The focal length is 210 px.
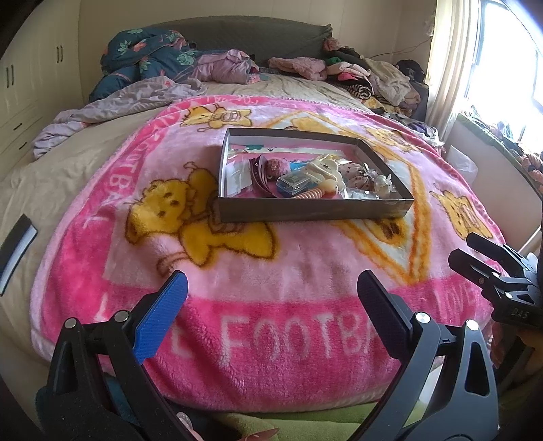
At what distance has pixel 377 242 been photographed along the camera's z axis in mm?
269

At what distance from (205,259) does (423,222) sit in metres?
0.36

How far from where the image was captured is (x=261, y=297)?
7.98 inches

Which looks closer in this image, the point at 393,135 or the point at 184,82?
the point at 393,135

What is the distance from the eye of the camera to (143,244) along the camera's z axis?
8.29 inches

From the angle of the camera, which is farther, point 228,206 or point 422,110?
point 422,110

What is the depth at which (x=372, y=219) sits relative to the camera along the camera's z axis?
11.58 inches

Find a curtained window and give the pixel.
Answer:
[491, 68]

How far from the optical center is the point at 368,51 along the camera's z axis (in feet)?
5.28

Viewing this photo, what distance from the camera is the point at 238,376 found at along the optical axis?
15.0 centimetres

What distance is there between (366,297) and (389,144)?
632 millimetres

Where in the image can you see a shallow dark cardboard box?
(312, 209)

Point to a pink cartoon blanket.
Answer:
[271, 305]

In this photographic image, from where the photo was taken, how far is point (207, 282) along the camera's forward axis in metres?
0.20

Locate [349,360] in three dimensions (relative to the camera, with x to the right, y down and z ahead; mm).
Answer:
(81, 149, 166)

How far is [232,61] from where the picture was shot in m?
1.01

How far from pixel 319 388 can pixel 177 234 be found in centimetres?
23.4

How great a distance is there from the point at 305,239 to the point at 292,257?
0.107 feet

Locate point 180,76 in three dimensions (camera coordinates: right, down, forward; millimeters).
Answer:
(-539, -826, 947)

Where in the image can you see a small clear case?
[293, 185]

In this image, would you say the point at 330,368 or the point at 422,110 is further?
the point at 422,110
